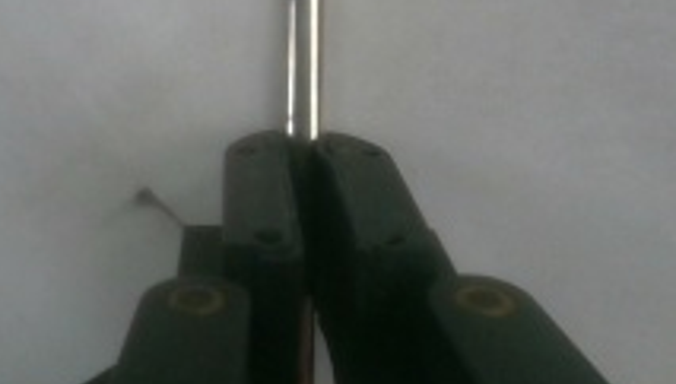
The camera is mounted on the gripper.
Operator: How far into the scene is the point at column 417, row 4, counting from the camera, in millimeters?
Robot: 107
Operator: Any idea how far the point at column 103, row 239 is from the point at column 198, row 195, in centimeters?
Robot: 1.7
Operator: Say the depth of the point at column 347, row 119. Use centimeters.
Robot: 10.8
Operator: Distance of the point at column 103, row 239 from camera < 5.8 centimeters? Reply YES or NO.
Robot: NO
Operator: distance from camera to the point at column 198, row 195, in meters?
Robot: 0.108
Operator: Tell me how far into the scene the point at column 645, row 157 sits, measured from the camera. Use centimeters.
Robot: 11.8
